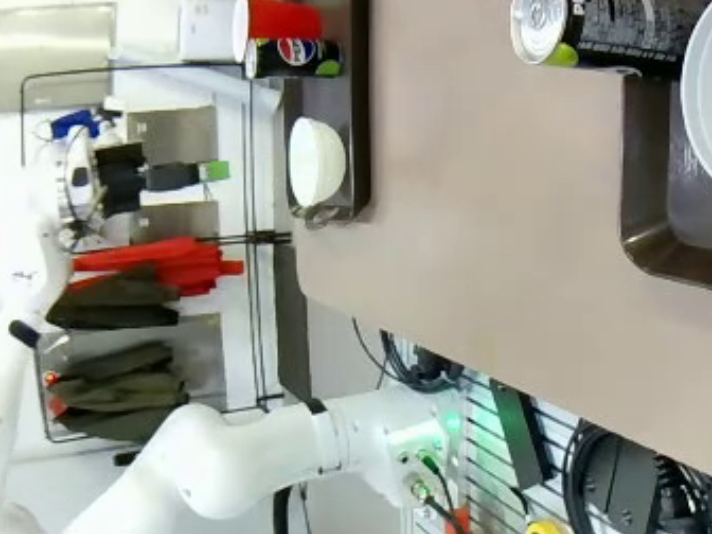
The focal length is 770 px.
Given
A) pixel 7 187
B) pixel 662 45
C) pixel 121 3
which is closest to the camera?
pixel 662 45

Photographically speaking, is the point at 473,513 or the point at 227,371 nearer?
the point at 473,513

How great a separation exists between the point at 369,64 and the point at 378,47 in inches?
1.05

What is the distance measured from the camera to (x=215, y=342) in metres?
4.286

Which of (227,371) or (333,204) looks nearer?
(333,204)

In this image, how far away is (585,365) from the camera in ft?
1.834

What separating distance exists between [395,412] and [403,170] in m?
0.393

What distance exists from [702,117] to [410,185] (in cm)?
47.5

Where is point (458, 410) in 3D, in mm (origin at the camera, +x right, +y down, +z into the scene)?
(143, 200, 1060)

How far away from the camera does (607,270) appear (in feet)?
1.734

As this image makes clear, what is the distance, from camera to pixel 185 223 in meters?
4.172

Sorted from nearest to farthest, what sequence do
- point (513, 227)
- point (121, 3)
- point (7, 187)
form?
point (513, 227) < point (7, 187) < point (121, 3)

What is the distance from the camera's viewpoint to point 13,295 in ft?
2.956

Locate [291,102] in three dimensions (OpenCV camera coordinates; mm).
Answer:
(-102, -250, 1159)

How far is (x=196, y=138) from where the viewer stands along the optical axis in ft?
13.522

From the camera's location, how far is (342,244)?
3.457 feet

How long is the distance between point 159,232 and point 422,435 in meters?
3.328

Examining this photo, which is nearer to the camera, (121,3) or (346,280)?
(346,280)

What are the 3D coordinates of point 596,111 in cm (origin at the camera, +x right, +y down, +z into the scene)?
(16.8, -11.5, 52.7)

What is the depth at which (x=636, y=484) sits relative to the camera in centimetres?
69.0

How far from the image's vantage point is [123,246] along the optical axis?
411.4 cm

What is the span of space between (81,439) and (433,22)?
386.1 centimetres

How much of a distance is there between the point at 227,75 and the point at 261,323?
138.6cm
